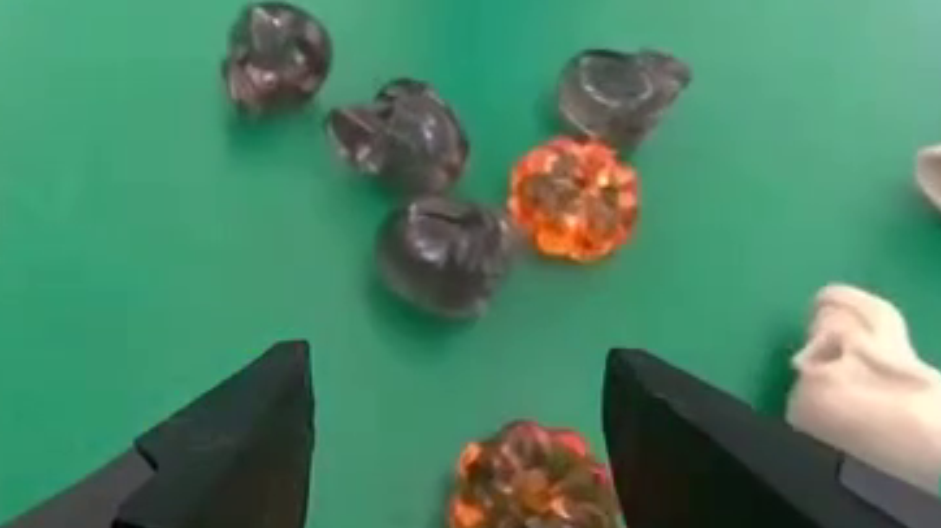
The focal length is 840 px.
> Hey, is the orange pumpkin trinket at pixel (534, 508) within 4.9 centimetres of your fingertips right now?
yes
